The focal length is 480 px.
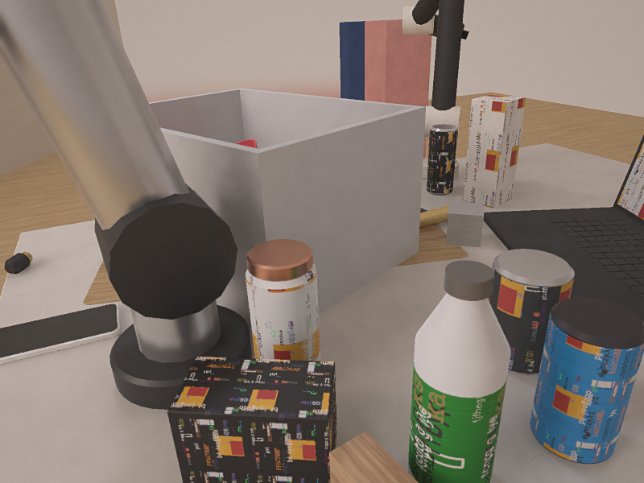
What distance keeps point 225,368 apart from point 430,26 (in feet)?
3.427

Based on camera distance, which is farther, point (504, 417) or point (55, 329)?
point (55, 329)

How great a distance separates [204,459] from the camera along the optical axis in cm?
37.4

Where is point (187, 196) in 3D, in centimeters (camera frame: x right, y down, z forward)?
(-11.8, -3.9, 42.9)

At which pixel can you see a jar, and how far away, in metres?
(283, 300), 0.424 metres

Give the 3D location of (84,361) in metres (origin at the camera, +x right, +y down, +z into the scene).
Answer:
(-0.262, 0.133, 0.536)

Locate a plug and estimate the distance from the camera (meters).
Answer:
(18, 262), 0.724 meters

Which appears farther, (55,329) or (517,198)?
(517,198)

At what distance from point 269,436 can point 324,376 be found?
6.2cm

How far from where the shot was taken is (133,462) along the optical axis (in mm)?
410

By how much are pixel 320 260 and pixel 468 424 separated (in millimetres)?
293

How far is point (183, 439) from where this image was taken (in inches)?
14.46

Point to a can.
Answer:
[441,158]

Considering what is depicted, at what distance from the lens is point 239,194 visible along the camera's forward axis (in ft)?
1.660

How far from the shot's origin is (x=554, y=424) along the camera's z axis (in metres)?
0.390

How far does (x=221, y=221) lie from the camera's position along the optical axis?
0.423 metres

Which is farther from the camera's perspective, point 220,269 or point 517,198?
point 517,198

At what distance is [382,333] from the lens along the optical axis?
1.848ft

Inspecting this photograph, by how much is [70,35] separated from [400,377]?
41.1 cm

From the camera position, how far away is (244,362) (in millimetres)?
404
